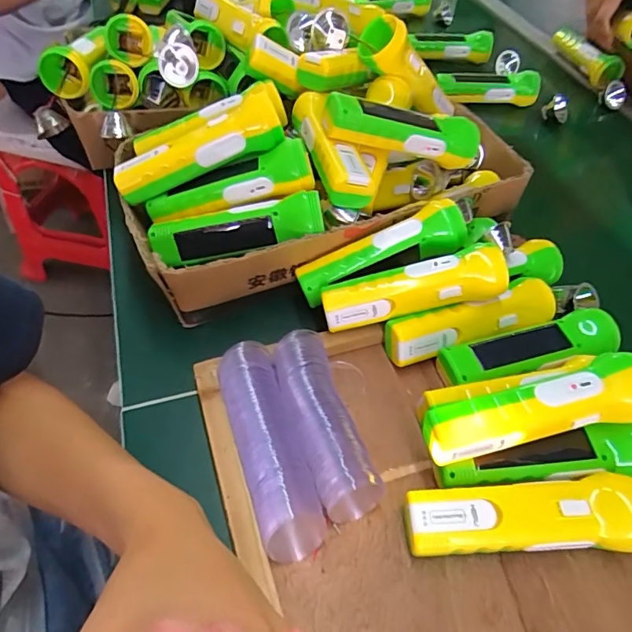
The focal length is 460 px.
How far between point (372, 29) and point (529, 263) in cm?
30.5

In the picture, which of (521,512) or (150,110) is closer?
(521,512)

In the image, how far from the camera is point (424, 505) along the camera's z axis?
32.6cm

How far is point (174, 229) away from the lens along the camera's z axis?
42.7 centimetres

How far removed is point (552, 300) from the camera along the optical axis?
0.444 meters

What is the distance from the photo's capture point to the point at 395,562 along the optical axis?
333 mm

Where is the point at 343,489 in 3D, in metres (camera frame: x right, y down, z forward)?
(0.020, 0.124, 0.330)

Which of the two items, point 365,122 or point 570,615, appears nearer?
point 570,615

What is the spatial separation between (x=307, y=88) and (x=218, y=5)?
19.6cm

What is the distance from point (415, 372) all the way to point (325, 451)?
0.132 m

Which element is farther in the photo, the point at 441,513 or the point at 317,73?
the point at 317,73

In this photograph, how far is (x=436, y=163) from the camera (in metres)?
0.502

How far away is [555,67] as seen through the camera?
0.910 m

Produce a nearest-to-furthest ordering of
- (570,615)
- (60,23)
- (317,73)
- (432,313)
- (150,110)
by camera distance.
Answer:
(570,615)
(432,313)
(317,73)
(150,110)
(60,23)

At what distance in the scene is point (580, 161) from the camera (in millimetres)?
839

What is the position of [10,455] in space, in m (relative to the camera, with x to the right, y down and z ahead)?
(-0.203, 0.093, 0.307)

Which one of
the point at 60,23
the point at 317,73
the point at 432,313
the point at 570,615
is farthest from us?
the point at 60,23

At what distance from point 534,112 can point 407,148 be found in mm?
478

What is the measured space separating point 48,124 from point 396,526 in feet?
1.859

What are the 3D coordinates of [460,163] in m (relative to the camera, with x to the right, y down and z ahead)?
(0.153, -0.163, 0.493)

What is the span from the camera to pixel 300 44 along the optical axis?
1.885 feet

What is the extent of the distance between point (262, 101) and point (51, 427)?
1.059ft

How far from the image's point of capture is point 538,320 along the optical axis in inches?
17.23
